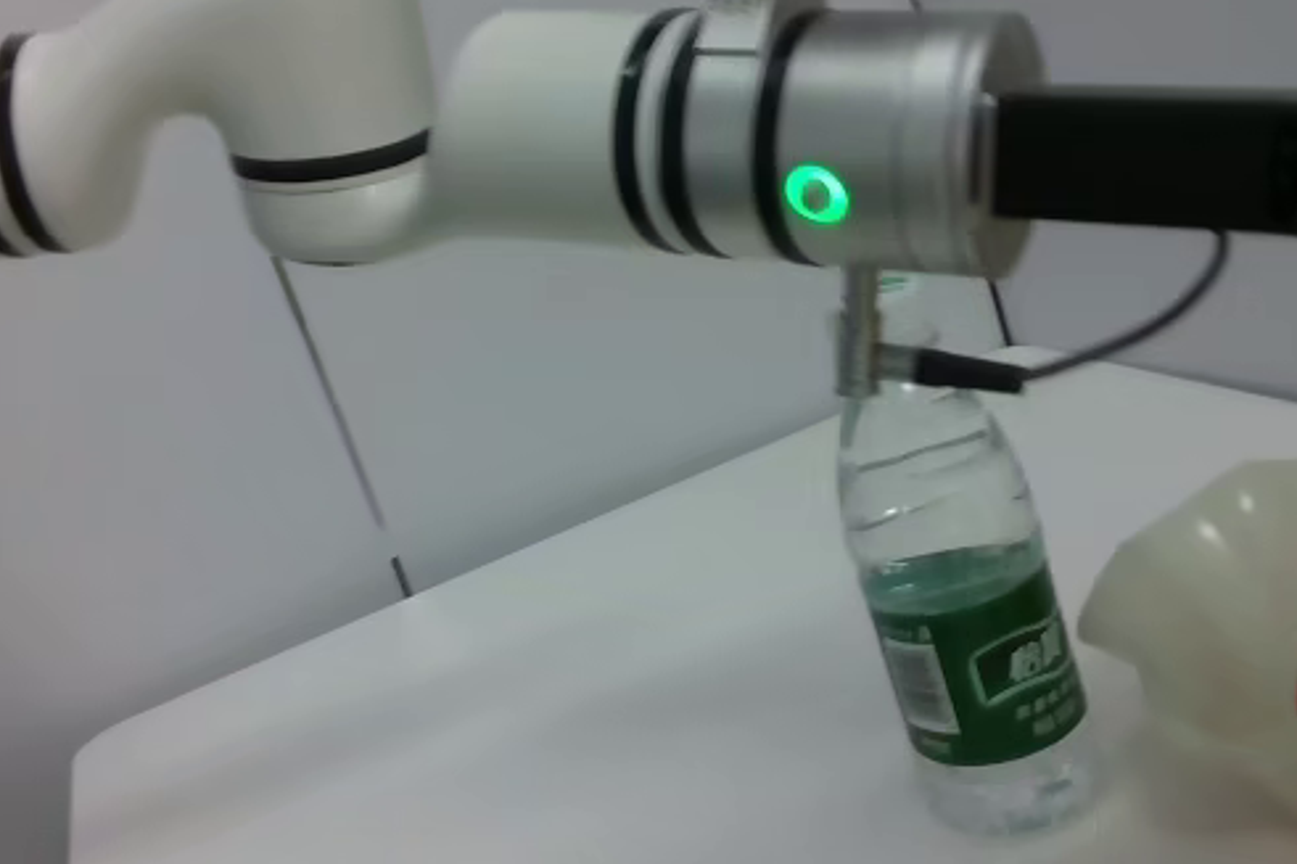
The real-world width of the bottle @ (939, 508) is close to 2 inches.
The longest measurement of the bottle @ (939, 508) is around 6 inches.
